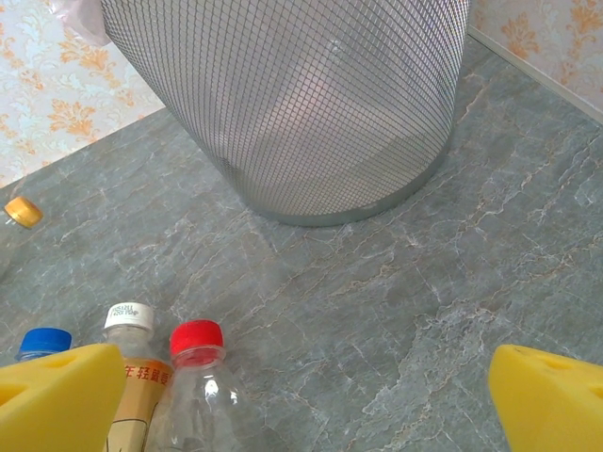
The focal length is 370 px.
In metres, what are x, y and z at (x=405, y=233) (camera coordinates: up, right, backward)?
(-0.007, 0.073, -0.269)

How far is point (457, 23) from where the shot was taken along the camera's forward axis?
8.22 inches

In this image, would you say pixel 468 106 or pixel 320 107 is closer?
pixel 320 107

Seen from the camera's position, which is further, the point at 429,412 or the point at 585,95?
the point at 585,95

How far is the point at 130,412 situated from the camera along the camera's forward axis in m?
0.196

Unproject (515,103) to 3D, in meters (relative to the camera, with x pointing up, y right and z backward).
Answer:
(0.101, 0.178, -0.308)

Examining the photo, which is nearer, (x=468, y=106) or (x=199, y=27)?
(x=199, y=27)

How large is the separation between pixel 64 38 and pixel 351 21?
1.240ft

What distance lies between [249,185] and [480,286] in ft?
0.572

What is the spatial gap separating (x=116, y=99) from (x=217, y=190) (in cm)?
21.7

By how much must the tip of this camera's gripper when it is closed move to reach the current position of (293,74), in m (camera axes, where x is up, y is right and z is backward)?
(0.108, -0.006, -0.086)

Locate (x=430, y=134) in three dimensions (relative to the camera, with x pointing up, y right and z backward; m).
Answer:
(0.062, 0.087, -0.255)

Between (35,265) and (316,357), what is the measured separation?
1.035ft

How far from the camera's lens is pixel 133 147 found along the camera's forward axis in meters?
0.443

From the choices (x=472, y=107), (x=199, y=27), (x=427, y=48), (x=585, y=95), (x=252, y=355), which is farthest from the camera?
(x=585, y=95)

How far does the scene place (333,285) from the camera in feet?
0.861

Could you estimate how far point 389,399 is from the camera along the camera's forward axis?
0.211 meters

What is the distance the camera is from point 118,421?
191 mm

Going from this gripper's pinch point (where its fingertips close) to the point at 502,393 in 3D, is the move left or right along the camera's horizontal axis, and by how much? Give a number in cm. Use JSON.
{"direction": "right", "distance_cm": 4.7}

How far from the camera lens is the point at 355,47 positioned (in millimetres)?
174

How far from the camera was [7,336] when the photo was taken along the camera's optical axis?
1.072 feet

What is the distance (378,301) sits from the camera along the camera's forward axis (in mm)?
246

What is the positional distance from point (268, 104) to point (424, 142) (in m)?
0.120

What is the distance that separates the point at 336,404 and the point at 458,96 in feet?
0.913

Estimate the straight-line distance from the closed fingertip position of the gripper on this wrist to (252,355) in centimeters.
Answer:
17.1

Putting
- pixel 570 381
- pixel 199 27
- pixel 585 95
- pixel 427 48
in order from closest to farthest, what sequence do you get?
pixel 570 381 < pixel 199 27 < pixel 427 48 < pixel 585 95

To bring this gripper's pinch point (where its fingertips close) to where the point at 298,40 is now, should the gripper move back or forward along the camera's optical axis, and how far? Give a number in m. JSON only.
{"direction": "forward", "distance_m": 0.071}
